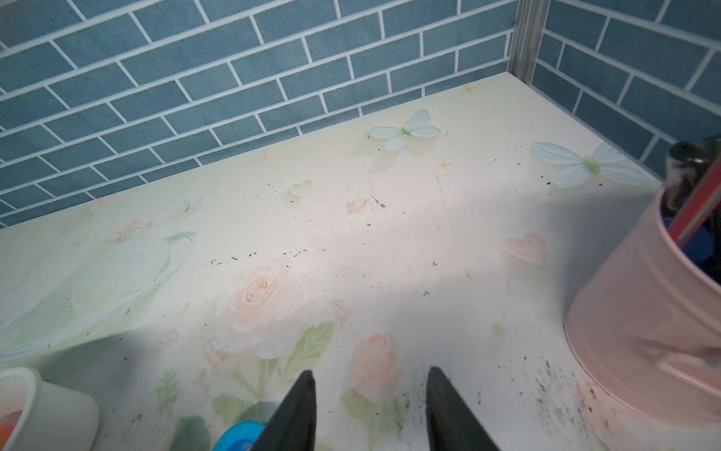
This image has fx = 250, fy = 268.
Q: Depth estimate for the pale pink metal pen cup, please. In metres, please. Round it.
A: 0.13
Q: Can you see if the pale pink metal pen cup is left of the fingertips? (Y/N)
A: N
